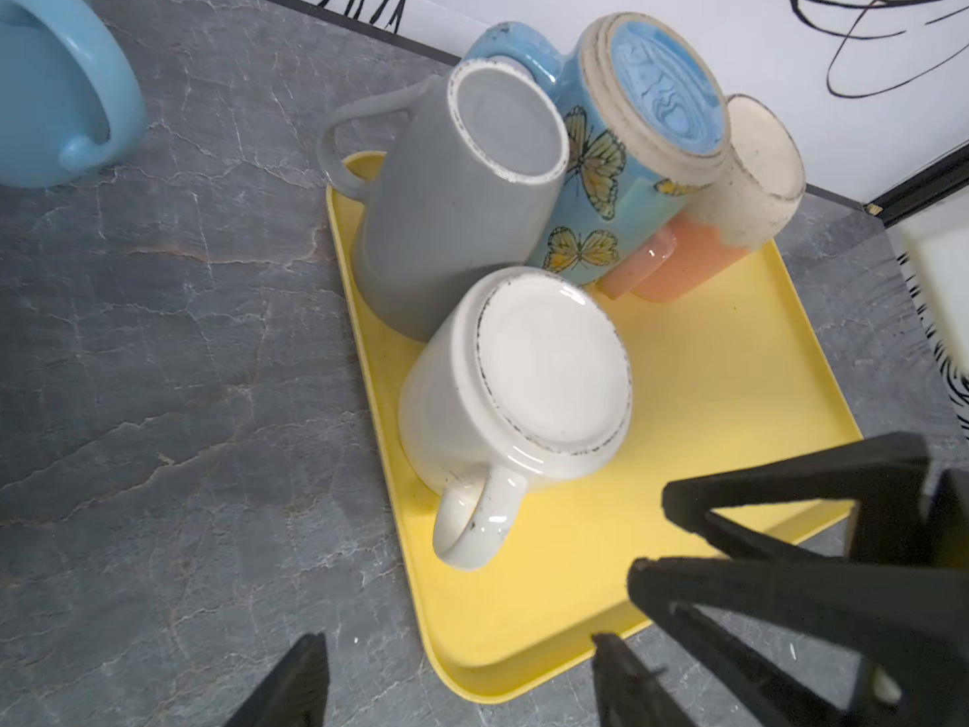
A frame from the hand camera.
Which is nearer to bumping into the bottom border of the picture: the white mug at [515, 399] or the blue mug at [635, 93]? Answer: the white mug
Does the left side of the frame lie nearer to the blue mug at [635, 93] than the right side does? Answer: no
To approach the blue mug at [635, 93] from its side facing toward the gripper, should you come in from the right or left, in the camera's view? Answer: left
